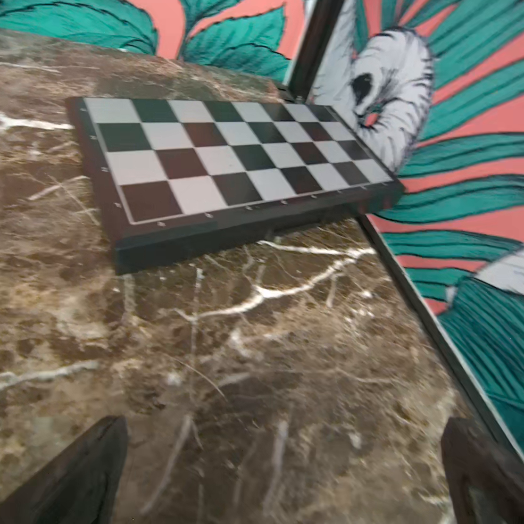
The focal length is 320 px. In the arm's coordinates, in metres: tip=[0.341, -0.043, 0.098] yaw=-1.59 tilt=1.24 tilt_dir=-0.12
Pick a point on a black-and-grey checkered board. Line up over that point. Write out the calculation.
Black-and-grey checkered board: at (196, 157)
Spot straight below the gripper: (230, 486)
Error right in the image ≈ -0.058 m
Error up in the image ≈ 0.193 m
Image right, in the arm's axes = (cos(yaw), sin(yaw)) = (cos(-1.59), sin(-1.59)) = (-0.019, -1.000)
Image up, in the arm's axes = (-sin(yaw), cos(yaw)) = (1.000, -0.019)
Move = error right × image right + error up × image up = -0.058 × (-0.019, -1.000) + 0.193 × (1.000, -0.019) = (0.194, 0.054) m
Target = tip + move = (0.341, -0.043) + (0.194, 0.054) = (0.535, 0.011) m
Distance to move = √(0.194² + 0.054²) = 0.201 m
Lined up already (within 0.02 m)? 0.201 ≥ 0.02, so no
